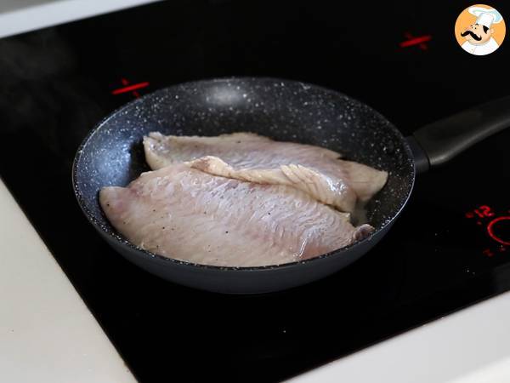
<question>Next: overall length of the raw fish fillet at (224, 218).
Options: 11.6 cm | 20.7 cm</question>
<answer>20.7 cm</answer>
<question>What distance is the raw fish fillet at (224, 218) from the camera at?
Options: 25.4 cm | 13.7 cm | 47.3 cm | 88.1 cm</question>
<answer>88.1 cm</answer>
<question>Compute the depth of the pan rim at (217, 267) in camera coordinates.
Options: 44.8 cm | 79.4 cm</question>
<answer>79.4 cm</answer>
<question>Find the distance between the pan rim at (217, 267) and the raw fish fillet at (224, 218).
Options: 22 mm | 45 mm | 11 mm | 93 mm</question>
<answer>93 mm</answer>
